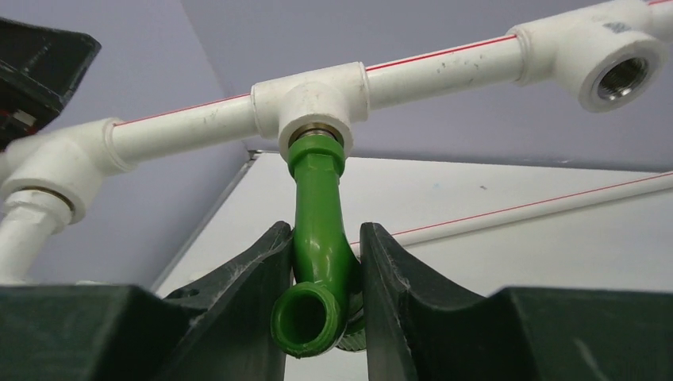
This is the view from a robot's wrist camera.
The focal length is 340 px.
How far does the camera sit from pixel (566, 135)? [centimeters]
Roughly 59.8 centimetres.

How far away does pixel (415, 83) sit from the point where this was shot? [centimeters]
Roughly 18.5 centimetres.

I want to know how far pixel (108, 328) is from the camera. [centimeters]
Roughly 3.2 centimetres.

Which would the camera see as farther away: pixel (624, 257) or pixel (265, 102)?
Pixel (624, 257).

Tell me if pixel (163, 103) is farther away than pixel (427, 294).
Yes.

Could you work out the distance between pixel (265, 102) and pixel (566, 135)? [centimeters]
Roughly 61.0 centimetres.

